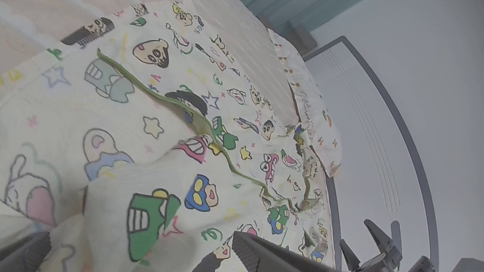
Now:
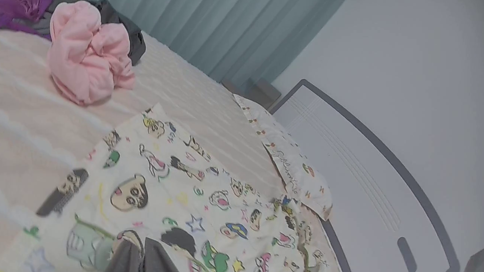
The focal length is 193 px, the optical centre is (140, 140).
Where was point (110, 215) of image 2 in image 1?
[130, 61]
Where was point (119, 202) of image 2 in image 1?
[140, 55]
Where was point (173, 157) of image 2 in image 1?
[197, 45]
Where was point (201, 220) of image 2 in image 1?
[217, 99]
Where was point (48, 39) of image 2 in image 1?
out of view
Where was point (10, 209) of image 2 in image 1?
[37, 34]
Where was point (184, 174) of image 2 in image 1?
[206, 58]
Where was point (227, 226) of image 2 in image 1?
[240, 119]
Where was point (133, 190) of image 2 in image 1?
[156, 51]
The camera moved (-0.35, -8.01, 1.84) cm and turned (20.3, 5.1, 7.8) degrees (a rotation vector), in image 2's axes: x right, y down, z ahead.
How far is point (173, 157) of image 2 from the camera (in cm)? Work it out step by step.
In image 1: (197, 45)
Lens distortion: too large to triangulate
Depth ~ 30.7 cm
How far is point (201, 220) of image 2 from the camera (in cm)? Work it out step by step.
In image 1: (217, 99)
Lens distortion: too large to triangulate
Depth ~ 23.8 cm
